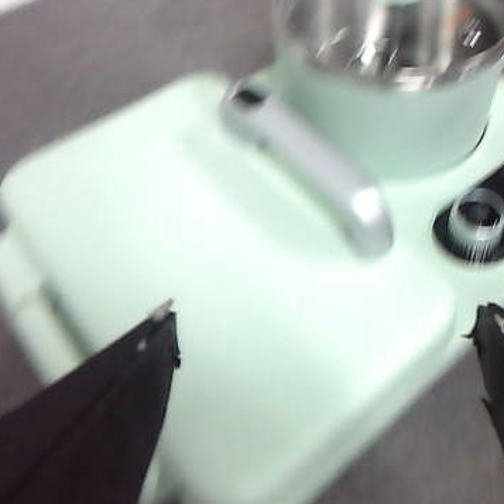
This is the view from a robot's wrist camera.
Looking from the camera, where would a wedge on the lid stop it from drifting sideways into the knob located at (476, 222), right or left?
right
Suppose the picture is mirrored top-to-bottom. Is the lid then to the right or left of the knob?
left
